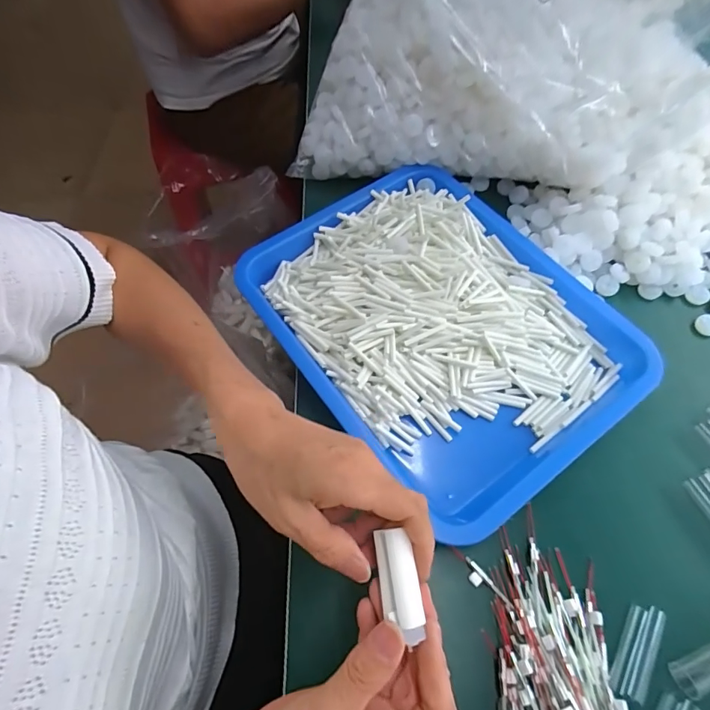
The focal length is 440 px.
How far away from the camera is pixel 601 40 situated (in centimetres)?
44.6

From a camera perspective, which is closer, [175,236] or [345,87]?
[345,87]

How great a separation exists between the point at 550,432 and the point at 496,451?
0.047 meters

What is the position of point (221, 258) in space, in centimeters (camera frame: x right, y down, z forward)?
(-30.8, -22.4, 101.7)

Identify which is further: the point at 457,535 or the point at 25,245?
the point at 457,535

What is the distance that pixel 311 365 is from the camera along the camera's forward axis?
389 millimetres

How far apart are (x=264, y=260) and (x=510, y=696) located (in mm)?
403

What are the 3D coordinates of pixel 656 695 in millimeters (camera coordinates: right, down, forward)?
(201, 227, 293)

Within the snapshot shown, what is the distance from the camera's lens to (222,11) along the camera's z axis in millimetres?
654

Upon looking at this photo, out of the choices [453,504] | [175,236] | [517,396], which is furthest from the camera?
[175,236]

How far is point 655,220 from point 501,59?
22.1 centimetres

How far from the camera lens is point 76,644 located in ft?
0.741

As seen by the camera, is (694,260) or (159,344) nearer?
(159,344)

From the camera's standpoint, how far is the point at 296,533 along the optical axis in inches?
9.59

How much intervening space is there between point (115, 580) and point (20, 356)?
147 mm

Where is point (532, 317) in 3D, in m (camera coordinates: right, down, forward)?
(0.167, -0.036, 0.416)

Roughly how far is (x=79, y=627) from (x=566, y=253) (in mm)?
477

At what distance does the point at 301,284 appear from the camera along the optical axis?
427 mm

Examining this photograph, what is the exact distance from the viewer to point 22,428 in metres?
0.231

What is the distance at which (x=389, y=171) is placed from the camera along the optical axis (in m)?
0.497

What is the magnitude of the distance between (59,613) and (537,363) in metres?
0.380

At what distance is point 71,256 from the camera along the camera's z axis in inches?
11.93

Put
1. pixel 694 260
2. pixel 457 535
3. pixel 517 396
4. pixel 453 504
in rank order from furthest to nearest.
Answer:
pixel 694 260
pixel 517 396
pixel 453 504
pixel 457 535
